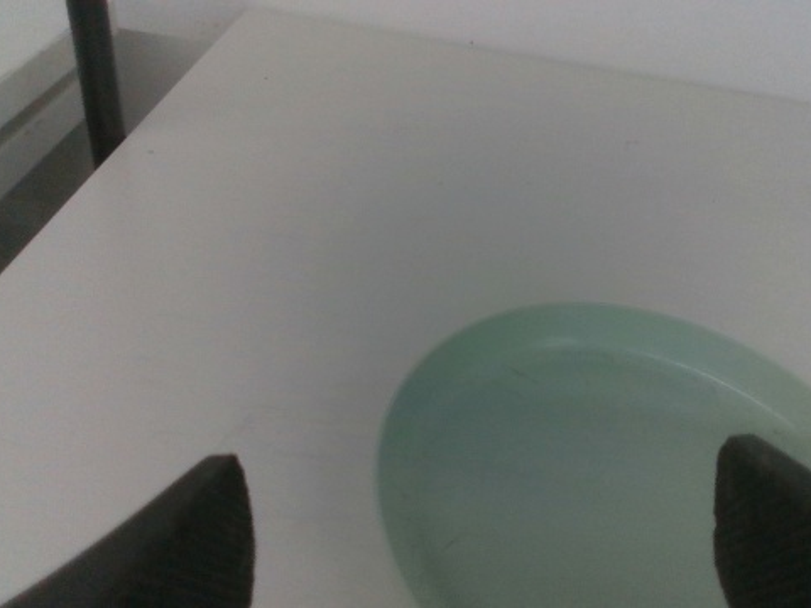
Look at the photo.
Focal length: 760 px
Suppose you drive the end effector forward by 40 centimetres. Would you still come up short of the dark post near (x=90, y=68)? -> No.
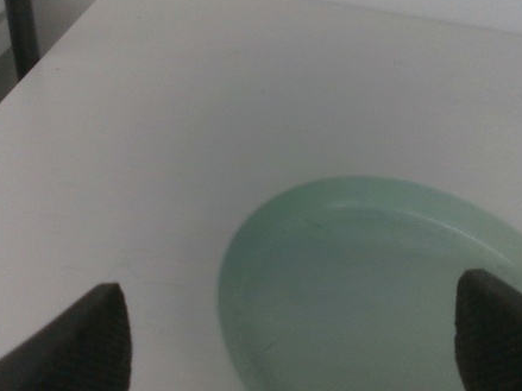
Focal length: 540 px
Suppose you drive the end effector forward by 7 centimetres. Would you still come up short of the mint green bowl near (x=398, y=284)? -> Yes.
